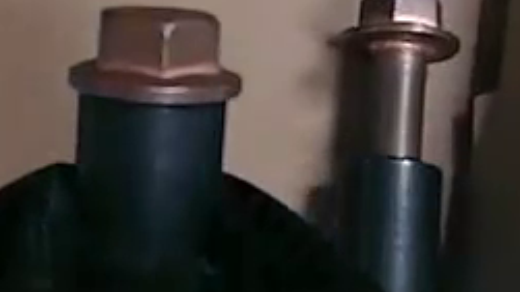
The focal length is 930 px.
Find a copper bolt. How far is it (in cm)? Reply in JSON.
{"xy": [158, 54], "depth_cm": 12.0}
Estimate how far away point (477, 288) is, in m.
0.152
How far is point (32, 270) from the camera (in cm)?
11.5
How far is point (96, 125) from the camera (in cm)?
12.3
